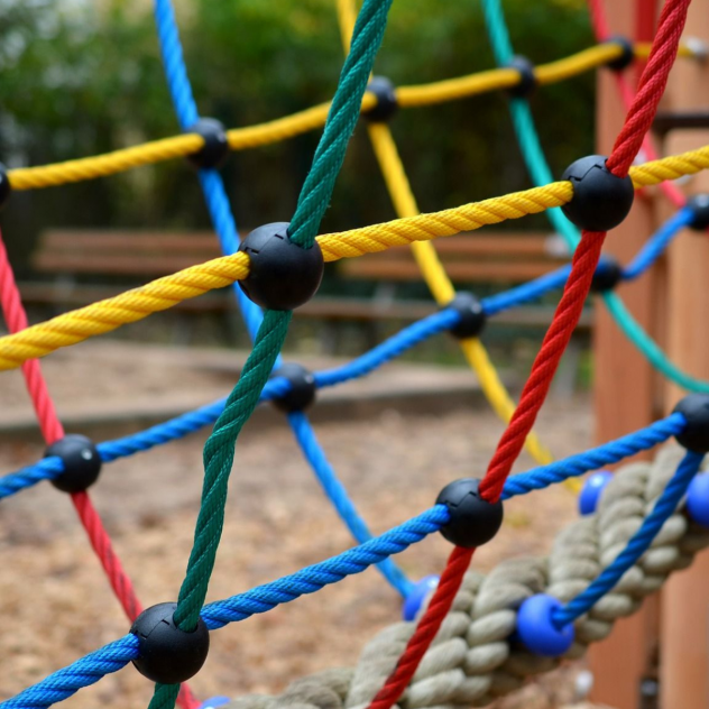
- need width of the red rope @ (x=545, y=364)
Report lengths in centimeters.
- Approximately 1.5 cm.
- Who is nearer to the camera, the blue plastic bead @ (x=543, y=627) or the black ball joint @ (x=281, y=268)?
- The black ball joint is closer to the camera.
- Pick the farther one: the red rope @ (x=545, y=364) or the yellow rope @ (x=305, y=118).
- That's the yellow rope.
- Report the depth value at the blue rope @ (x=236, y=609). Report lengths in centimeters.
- It's about 103.2 cm away.
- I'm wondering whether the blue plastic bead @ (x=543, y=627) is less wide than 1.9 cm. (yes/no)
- no
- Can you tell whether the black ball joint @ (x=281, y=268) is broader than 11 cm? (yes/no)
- no
